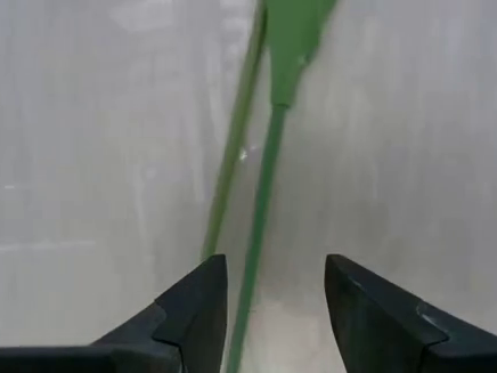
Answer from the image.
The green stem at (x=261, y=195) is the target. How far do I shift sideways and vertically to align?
Left 0.4 centimeters; up 1.8 centimeters.
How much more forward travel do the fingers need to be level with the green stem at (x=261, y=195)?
1.7 centimeters.
